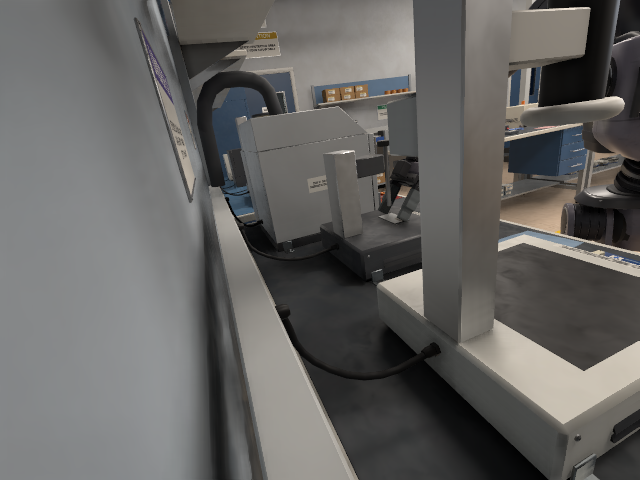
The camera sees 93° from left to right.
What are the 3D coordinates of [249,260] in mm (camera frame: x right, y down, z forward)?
(-84, 24, 361)

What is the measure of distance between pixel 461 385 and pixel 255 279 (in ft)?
0.829

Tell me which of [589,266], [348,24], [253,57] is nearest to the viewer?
[589,266]

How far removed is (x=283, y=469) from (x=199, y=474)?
0.164 ft

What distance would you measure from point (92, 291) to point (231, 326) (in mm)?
693

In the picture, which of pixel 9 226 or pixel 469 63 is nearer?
pixel 9 226

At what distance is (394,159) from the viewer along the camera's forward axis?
121.40 inches

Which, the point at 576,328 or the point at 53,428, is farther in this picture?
the point at 576,328

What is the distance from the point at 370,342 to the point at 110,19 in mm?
466

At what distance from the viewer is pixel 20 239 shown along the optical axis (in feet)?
0.215

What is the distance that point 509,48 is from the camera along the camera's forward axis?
247 millimetres

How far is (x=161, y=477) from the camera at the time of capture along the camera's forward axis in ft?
0.342

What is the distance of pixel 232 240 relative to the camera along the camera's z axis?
1.456 ft

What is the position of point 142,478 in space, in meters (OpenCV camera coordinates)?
(-0.053, 0.071, 0.091)

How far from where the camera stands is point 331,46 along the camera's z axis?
14.805ft

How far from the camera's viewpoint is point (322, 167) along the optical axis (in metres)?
0.845

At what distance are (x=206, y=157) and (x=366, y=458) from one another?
787 mm

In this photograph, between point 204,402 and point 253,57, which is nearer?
point 204,402

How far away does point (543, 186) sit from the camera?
11.137 ft

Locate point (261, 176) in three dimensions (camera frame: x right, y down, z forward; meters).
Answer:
(-0.156, -0.169, 0.809)

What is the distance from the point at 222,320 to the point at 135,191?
1.297 feet

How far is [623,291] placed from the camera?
0.369m

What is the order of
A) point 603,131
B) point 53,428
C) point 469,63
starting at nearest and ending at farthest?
point 53,428 < point 469,63 < point 603,131
